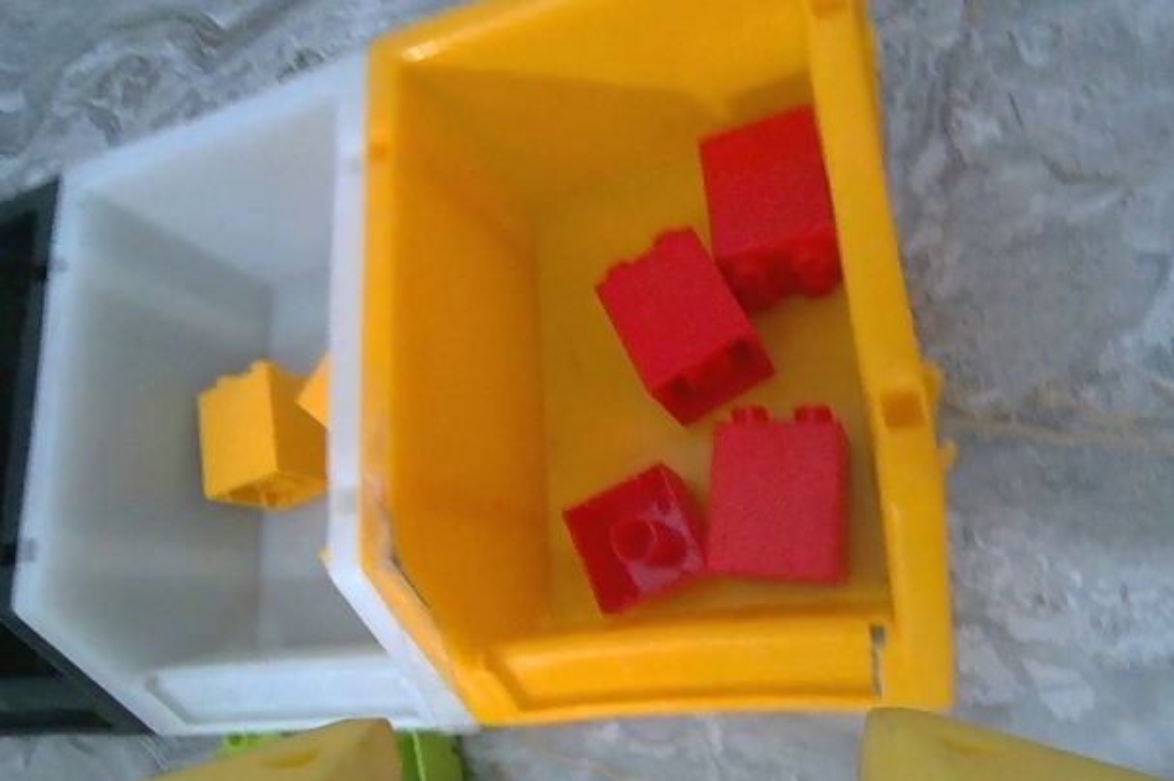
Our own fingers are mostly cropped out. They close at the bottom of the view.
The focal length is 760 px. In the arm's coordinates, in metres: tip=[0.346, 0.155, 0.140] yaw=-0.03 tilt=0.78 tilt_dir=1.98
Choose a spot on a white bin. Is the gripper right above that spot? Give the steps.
White bin: pixel (207, 242)
Going straight down, the gripper lands at: (780, 705)
Offset right in the picture ~ -0.188 m
Offset up in the picture ~ 0.155 m
Picture right, in the arm's axes = (cos(yaw), sin(yaw)) = (cos(-0.03), sin(-0.03)) = (1.000, -0.030)
Picture up, in the arm's axes = (-sin(yaw), cos(yaw)) = (0.030, 1.000)
Move = offset right * picture right + offset up * picture up = -0.188 * (1.000, -0.030) + 0.155 * (0.030, 1.000) = (-0.183, 0.161) m
New position = tip + move = (0.346, 0.155) + (-0.183, 0.161) = (0.163, 0.316) m
Length of the move = sqrt((-0.183)**2 + 0.161**2) = 0.244 m
Lined up (within 0.02 m)? 0.244 >= 0.02, so no
